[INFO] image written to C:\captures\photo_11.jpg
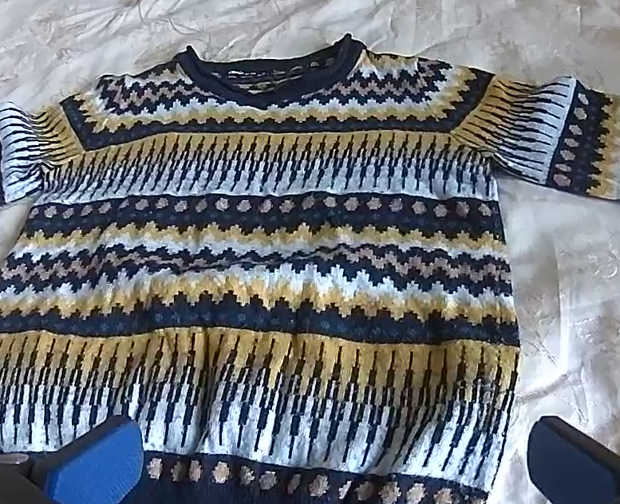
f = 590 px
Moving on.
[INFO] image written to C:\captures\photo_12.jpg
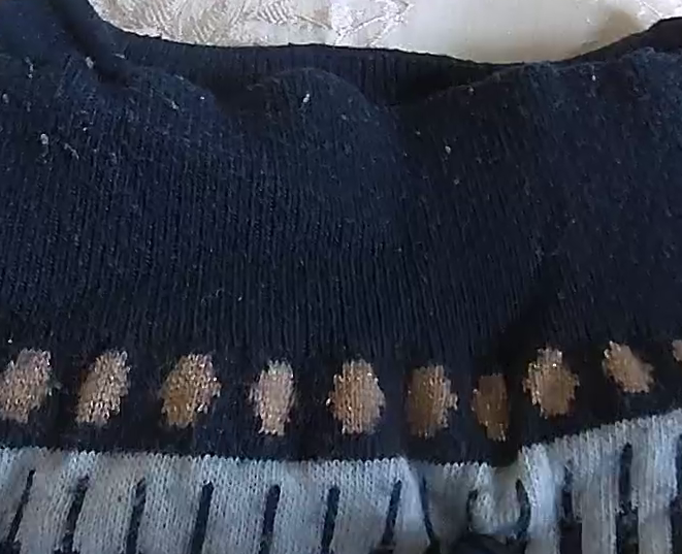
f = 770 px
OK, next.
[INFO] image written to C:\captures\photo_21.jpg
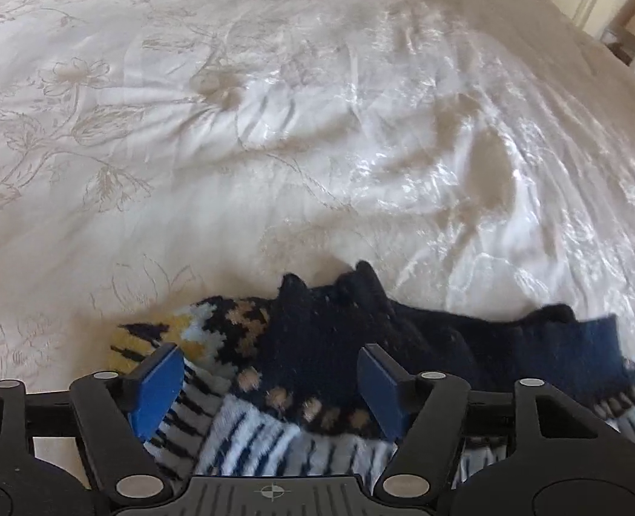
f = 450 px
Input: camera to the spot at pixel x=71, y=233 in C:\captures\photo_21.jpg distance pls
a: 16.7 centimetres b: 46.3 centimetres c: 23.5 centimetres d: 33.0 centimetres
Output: c
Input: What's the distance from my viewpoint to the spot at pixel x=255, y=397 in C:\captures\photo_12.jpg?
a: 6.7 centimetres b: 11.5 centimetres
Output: b
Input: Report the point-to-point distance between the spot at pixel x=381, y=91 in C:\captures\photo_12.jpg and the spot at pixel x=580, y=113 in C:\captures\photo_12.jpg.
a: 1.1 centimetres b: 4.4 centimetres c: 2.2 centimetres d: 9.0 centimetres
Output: b
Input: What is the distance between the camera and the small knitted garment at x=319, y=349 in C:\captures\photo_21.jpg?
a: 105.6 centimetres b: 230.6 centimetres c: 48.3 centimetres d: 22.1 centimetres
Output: d
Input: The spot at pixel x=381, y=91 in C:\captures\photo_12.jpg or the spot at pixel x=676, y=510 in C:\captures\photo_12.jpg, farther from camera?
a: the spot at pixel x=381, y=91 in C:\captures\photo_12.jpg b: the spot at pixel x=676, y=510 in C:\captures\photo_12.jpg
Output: a
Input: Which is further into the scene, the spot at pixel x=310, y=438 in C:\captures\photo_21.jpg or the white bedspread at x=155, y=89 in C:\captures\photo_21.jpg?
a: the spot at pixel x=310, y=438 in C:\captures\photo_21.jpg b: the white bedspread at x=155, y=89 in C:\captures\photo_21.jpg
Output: b
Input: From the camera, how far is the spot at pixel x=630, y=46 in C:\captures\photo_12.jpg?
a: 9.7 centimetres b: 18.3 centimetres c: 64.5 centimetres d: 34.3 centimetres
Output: b
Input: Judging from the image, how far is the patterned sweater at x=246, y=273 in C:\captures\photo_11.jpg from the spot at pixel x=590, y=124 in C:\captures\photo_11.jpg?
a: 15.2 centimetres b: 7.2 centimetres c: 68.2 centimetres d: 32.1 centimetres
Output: d
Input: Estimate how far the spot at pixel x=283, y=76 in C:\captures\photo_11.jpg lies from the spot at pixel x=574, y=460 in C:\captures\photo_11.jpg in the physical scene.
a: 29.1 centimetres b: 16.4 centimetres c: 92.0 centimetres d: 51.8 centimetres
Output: d
